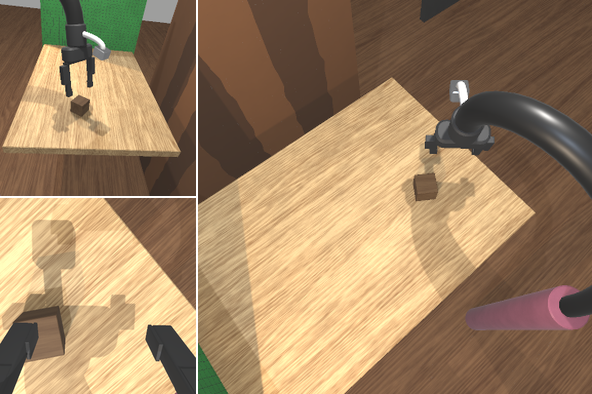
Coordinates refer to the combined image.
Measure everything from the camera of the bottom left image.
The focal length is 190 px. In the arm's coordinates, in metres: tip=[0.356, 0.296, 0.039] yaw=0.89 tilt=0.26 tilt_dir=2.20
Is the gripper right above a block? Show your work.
Block: pixel (46, 332)
Going straight down, the gripper lands at: (81, 297)
Offset right in the picture: about -0.040 m
Offset up in the picture: about -0.031 m
Picture right, in the arm's axes = (cos(yaw), sin(yaw)) = (cos(0.89), sin(0.89)) = (0.629, 0.777)
Picture up, in the arm's axes = (-sin(yaw), cos(yaw)) = (-0.777, 0.629)
Move = offset right * picture right + offset up * picture up = -0.040 * (0.629, 0.777) + (-0.031) * (-0.777, 0.629) = (-0.001, -0.051) m
Goal = tip + move = (0.356, 0.296) + (-0.001, -0.051) = (0.355, 0.245) m
Distance to move = sqrt((-0.001)^2 + (-0.051)^2) = 0.051 m
Lined up (within 0.02 m)? 0.051 >= 0.02, so no
